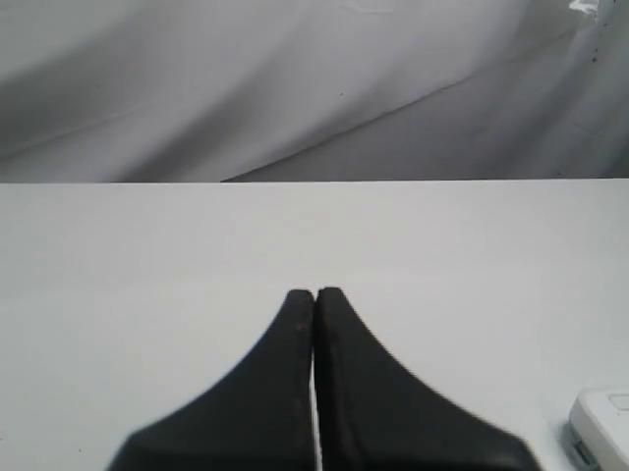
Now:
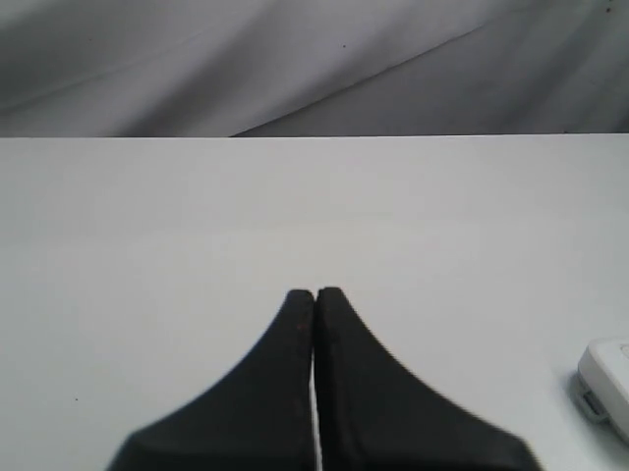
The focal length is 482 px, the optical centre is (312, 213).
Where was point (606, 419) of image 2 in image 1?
[596, 468]
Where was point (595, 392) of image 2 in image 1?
[585, 442]
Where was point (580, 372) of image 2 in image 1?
[571, 422]
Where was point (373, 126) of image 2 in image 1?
[370, 169]
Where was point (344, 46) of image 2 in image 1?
[341, 94]
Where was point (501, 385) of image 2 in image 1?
hidden
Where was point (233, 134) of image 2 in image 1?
[229, 178]
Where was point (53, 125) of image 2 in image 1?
[57, 168]
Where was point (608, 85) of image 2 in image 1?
[597, 131]
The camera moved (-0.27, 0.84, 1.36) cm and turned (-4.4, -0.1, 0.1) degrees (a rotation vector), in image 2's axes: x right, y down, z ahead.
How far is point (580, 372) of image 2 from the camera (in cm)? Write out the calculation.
Same point in image 1: (571, 422)
Lens distortion: small
Without the rotation = (571, 422) rotated by (4.4, 0.1, -0.1) degrees = (565, 379)
Parallax in x = 565 - 580 = -15 px
Pixels from centre = 565 - 312 = 253 px
Depth = (focal length * move right - pixels from centre * move ahead) / parallax = (482 * (-0.27) - 253 * 1.36) / (-15) = (-130.14 - 344.08) / (-15) = -474.22 / (-15) = 31.6 cm
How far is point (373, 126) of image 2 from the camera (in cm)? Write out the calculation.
Same point in image 1: (370, 169)
Lens distortion: small
Without the rotation = (370, 169) rotated by (4.4, 0.1, -0.1) degrees = (371, 131)
Parallax in y = 131 - 126 = 5 px, too small to triangulate
Estimated depth ≈ 99.2 cm
